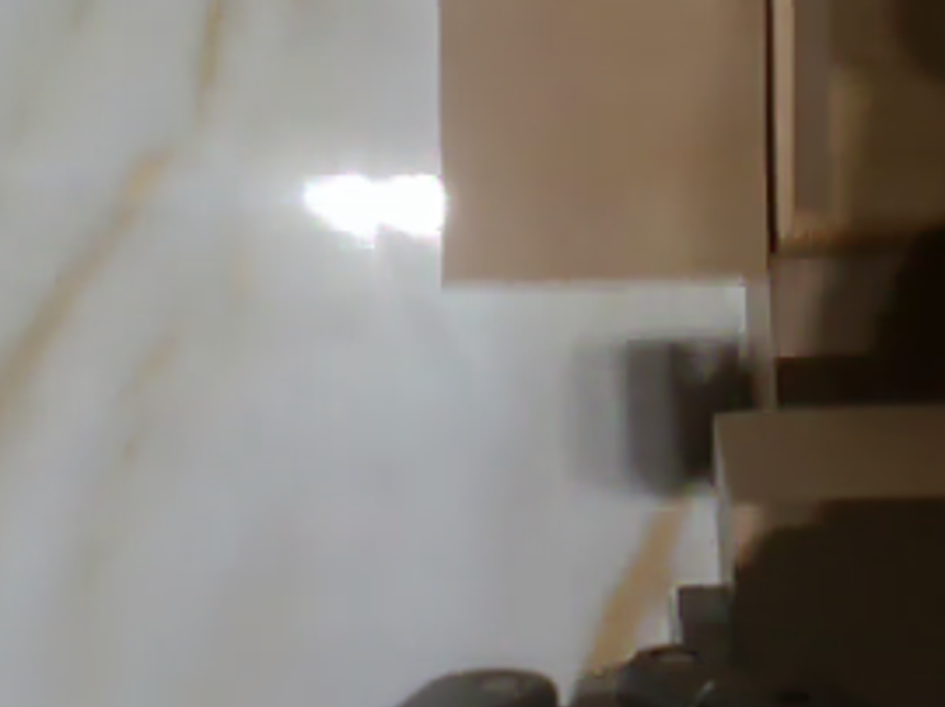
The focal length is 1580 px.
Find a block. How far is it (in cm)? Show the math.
Pixel: (600, 29)
Endpoints: (444, 111), (766, 107)
Span in the image = √((766 − 444)² + (111 − 107)²) = 322 px
Actual span ≈ 5.6 cm
Distance from the camera = focal length × actual span ÷ span in the image = 1580 × 5.6 ÷ 322 = 27.5 cm
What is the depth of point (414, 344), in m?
0.335
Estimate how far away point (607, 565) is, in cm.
34.0
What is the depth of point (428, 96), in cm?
33.2
